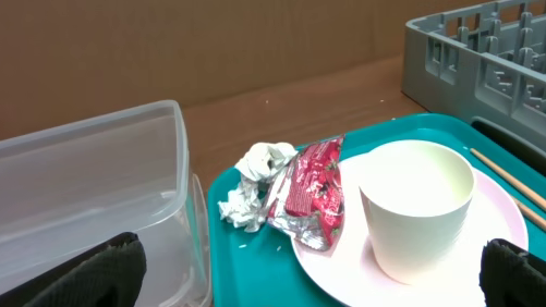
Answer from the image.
Input: fingertips to the round white plate at (342, 269) under 40 centimeters?
Output: Yes
Input: What is the current distance between the fingertips and the white napkin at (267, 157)? (Unit: centimetres)
Output: Around 24.9 centimeters
Input: Give me the depth of the red shiny wrapper. (Unit: centimetres)
Output: Around 29.6 centimeters
Input: Which way should I jog the tool to line it up with the small white cup at (417, 182), left or right?
Output: Right
Input: If the end effector travels 20 centimeters straight along where it's pointed, does it stop short of the small white cup at (417, 182)?
Output: No
Input: Measure the sideways offset of the red shiny wrapper from the jaws. (Unit: centimetres)
Output: 0.7 centimeters to the left
